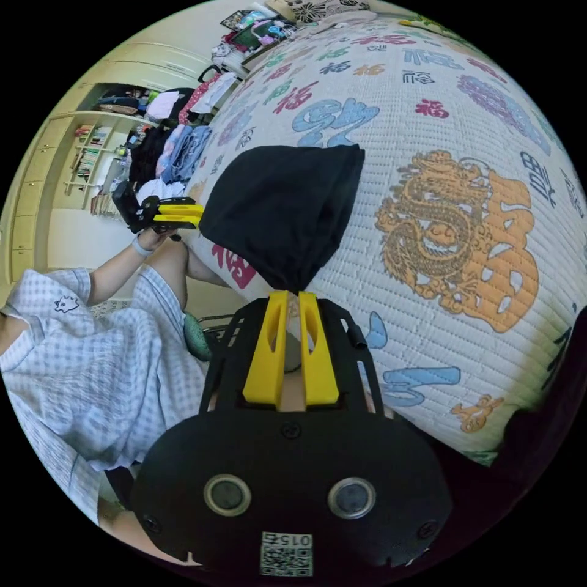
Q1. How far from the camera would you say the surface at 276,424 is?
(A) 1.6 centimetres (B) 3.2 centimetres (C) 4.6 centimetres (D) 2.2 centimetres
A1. C

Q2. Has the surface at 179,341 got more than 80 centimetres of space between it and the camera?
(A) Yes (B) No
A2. B

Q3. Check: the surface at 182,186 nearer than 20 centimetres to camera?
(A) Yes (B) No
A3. B

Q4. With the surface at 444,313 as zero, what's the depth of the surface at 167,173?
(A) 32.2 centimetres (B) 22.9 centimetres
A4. A

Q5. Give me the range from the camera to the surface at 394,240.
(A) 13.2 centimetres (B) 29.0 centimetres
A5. A

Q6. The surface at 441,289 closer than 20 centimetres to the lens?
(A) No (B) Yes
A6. B

